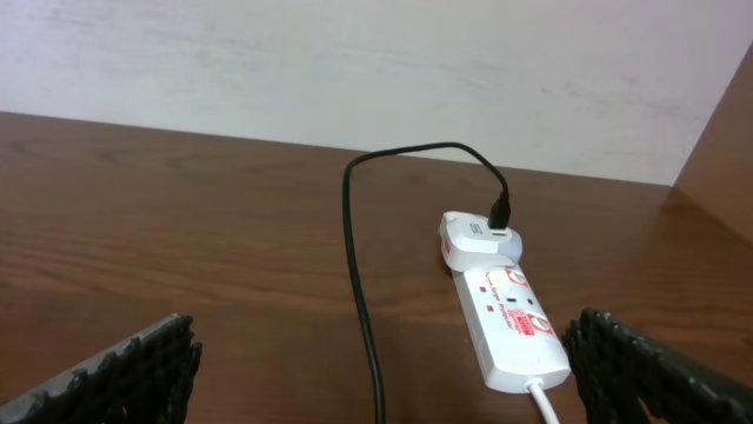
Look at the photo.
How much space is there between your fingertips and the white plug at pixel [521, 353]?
Around 21.7 cm
